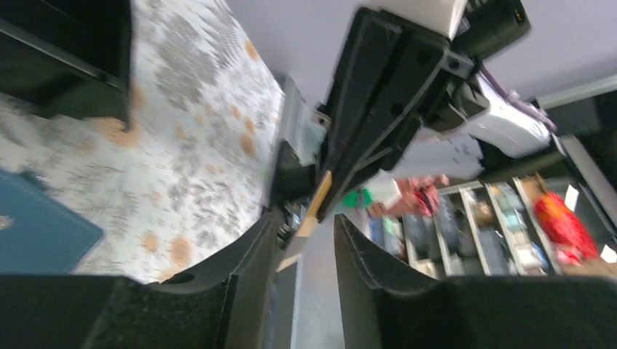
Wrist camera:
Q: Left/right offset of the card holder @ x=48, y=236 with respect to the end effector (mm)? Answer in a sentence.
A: The left-right offset of the card holder @ x=48, y=236 with respect to the end effector is 163 millimetres left.
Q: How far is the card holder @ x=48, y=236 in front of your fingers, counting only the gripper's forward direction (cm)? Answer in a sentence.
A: The remaining forward travel before the fingers are even with the card holder @ x=48, y=236 is 1.5 centimetres.
